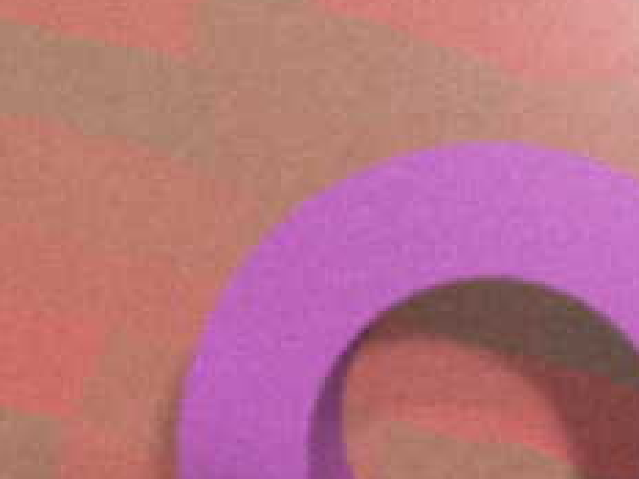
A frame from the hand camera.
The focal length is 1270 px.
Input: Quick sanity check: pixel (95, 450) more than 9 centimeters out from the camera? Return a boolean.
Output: True
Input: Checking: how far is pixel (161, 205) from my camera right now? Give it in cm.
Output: 13.2
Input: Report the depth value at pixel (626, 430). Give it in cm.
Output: 12.4
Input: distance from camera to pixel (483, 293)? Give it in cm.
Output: 12.6
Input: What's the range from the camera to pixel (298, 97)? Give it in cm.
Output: 12.9
